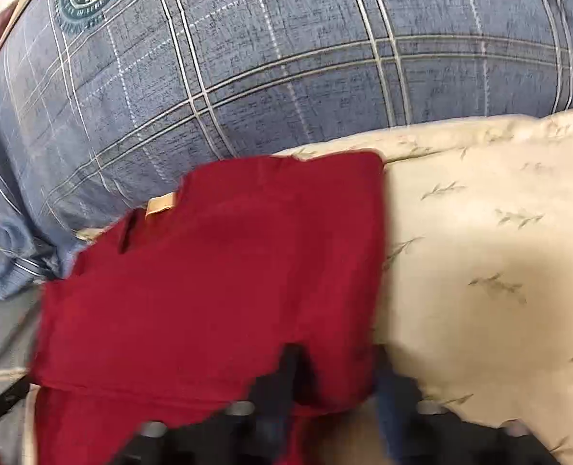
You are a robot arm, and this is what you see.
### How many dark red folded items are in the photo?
There is one dark red folded item.

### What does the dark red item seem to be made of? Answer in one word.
Fabric

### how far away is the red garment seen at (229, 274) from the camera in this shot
Depth: 15.1 cm.

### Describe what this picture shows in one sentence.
A folded dark red garment lies on cream fabric with a leafy twig pattern, with blue plaid fabric behind it and blurry dark gripper parts at the bottom.

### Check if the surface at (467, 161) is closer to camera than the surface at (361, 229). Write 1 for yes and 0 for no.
0

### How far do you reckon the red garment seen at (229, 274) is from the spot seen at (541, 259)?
My estimate is 15.7 cm.

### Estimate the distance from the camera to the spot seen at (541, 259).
The camera is 9.8 cm from the spot seen at (541, 259).

